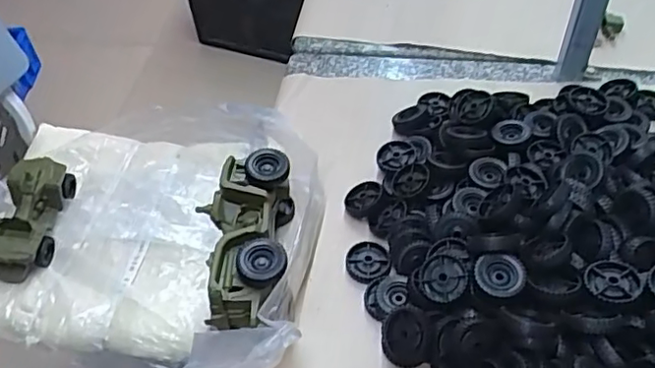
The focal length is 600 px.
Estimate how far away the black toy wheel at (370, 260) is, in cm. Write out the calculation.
Edges: (345, 262), (390, 262)
True span ≈ 4.6 cm
Span in pixels = 390 − 345 = 45 px
Distance = focal length × true span ÷ span in pixels = 600 × 4.6 ÷ 45 = 61.3 cm
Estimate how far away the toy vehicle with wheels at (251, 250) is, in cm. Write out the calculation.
Edges: (231, 155), (247, 328)
True span ≈ 16.8 cm
Span in pixels = √((247 − 231)² + (328 − 155)²) = 174 px
Distance = focal length × true span ÷ span in pixels = 600 × 16.8 ÷ 174 = 57.9 cm
